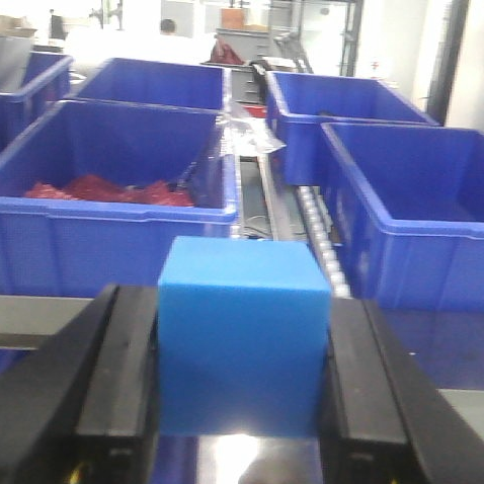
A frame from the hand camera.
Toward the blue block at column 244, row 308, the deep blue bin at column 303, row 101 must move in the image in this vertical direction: down.
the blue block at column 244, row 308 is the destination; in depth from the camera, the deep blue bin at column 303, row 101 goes closer
